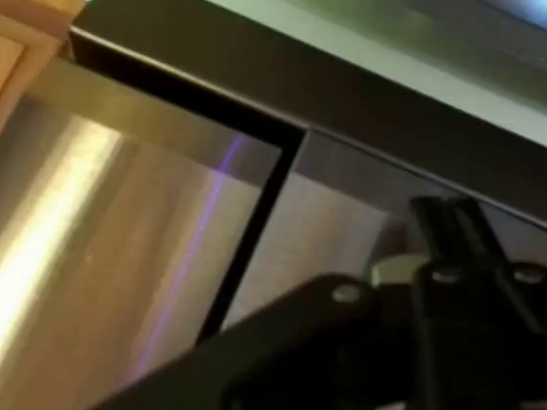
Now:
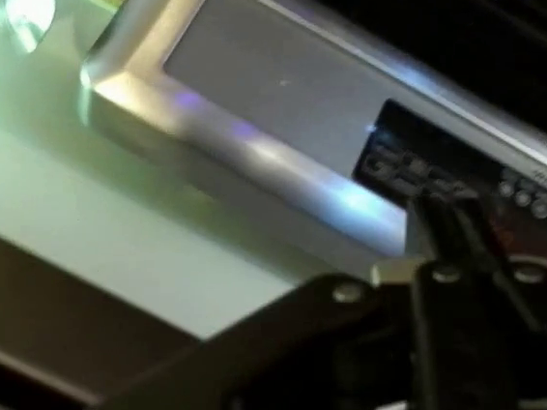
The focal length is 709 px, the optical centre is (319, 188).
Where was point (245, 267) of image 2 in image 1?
[470, 90]
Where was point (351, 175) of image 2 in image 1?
out of view
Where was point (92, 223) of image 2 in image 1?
hidden
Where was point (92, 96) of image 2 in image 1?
out of view
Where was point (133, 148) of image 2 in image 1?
out of view
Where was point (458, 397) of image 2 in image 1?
on the gripper
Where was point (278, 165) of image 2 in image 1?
out of view
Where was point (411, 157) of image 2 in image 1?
out of view
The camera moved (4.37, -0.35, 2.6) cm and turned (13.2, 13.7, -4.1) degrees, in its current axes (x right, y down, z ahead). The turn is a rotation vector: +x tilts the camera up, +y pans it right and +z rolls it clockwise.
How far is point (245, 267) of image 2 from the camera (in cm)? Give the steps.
Match in image 1: (470, 90)
Lens distortion: small
Without the rotation = (470, 90) rotated by (-13.2, -13.7, 4.1) degrees = (298, 260)
Disparity in x = 298 - 245 = 53 px
Pixels from centre = 298 - 319 = -21 px
Depth = (focal length * move right - pixels from centre * move ahead) / disparity = (709 * 4.37 - (-21) * 2.6) / 53 = (3098.33 - (-54.6)) / 53 = 3152.93 / 53 = 59.5 cm
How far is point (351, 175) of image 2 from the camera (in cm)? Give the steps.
Match in image 1: out of view, so can't triangulate
Depth by eye ~ 54.5 cm
